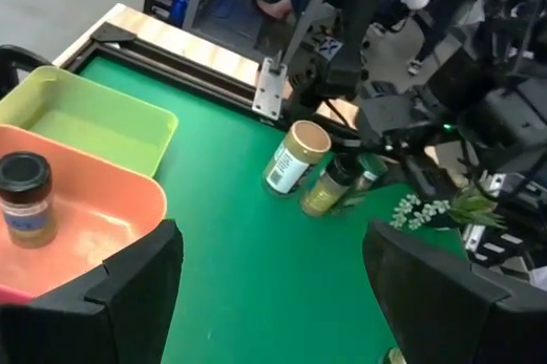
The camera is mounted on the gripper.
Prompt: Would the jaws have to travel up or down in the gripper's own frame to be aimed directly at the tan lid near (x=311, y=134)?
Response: It's down.

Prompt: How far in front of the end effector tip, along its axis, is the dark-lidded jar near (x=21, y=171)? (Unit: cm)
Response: 17.4cm ahead.

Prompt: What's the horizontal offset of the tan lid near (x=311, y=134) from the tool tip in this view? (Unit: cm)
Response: It's 8.3cm to the right.

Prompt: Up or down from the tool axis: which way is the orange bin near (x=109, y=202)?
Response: It's down in the gripper's frame.

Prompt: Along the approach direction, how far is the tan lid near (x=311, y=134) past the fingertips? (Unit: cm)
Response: Roughly 35.0cm.

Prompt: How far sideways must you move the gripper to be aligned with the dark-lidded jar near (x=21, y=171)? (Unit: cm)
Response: From here, 19.7cm to the left.

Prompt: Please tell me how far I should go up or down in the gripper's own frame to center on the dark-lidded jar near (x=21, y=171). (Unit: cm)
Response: Shift 3.7cm down.

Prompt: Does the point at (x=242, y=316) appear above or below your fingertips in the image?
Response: In the image, the point at (x=242, y=316) is below the fingertips.

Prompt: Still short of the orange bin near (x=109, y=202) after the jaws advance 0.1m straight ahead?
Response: yes

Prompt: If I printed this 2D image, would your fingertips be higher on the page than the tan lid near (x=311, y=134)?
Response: No.

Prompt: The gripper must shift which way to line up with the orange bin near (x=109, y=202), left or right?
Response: Left for the orange bin near (x=109, y=202).

